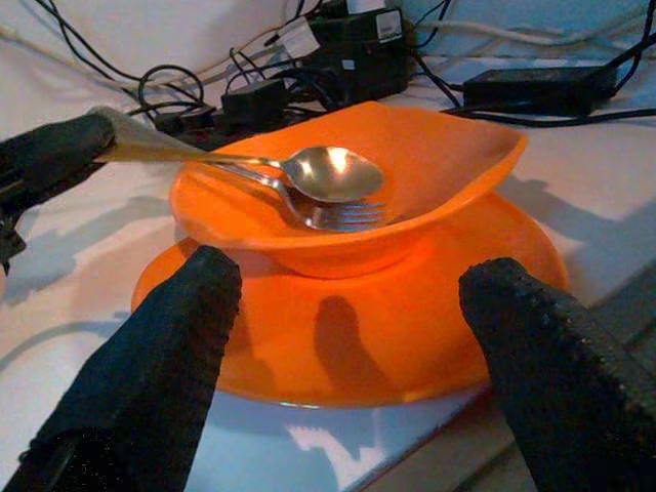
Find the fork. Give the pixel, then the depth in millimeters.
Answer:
[338, 214], 258 millimeters

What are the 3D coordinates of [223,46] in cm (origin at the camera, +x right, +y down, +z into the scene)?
(-16.2, -30.5, 64.2)

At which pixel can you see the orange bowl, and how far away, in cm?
(441, 170), 24.7 cm

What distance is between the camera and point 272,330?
201 mm

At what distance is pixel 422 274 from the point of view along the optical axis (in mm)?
212

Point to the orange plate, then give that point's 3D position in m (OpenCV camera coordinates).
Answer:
[409,327], at (0.037, 0.039, 0.182)

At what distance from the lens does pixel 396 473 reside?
0.449ft

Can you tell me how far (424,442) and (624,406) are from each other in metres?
0.104

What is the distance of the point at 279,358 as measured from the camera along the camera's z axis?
0.183 m

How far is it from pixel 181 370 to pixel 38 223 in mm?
455

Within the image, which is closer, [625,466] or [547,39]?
[625,466]

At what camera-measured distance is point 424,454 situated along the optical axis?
14.0 centimetres

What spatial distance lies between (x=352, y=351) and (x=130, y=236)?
0.836 feet

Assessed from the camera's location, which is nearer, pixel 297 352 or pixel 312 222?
pixel 297 352

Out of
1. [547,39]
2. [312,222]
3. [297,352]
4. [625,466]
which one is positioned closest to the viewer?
[625,466]

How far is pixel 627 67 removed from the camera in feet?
1.185

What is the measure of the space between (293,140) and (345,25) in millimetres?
297

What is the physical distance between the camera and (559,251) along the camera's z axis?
0.732ft

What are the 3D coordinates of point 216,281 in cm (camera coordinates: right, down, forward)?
(-2.3, 0.9, 8.7)

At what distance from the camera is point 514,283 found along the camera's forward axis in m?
0.083
